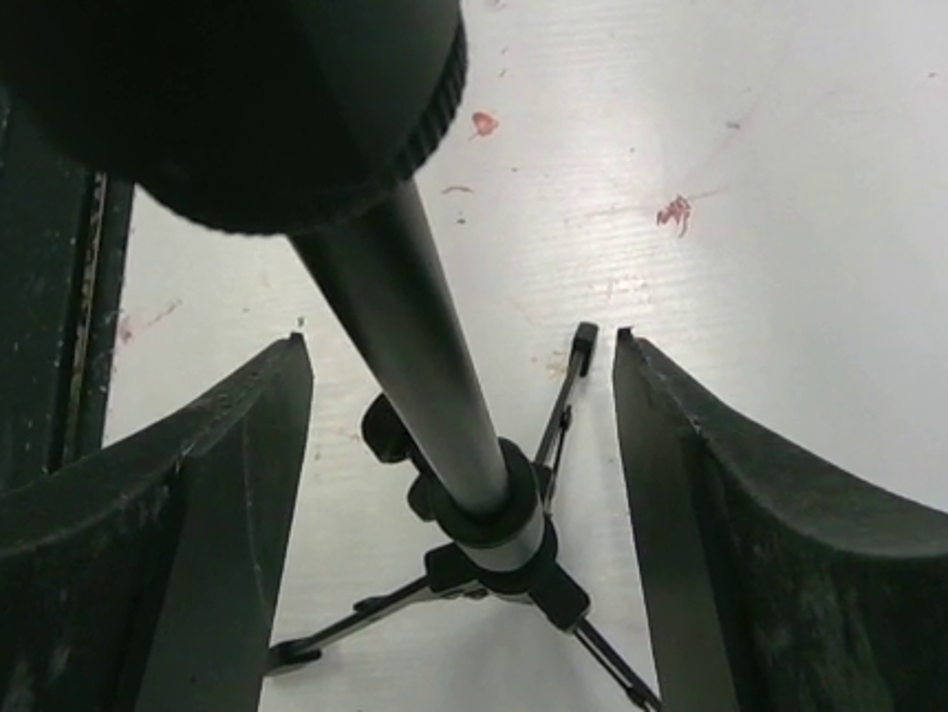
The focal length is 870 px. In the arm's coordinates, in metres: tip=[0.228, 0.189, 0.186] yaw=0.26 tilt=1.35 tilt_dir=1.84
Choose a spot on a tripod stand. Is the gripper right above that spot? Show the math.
Tripod stand: at (453, 574)
Spot straight below the gripper: (516, 531)
Error right in the picture ~ -0.012 m
Error up in the picture ~ -0.025 m
Picture right, in the arm's axes = (cos(yaw), sin(yaw)) = (cos(0.26), sin(0.26)) = (0.966, 0.257)
Picture up, in the arm's axes = (-sin(yaw), cos(yaw)) = (-0.257, 0.966)
Move = error right * picture right + error up * picture up = -0.012 * (0.966, 0.257) + (-0.025) * (-0.257, 0.966) = (-0.005, -0.027) m
Goal = tip + move = (0.228, 0.189) + (-0.005, -0.027) = (0.223, 0.162) m
Distance to move = sqrt((-0.005)**2 + (-0.027)**2) = 0.027 m
Lined up (within 0.02 m)? 0.027 >= 0.02, so no
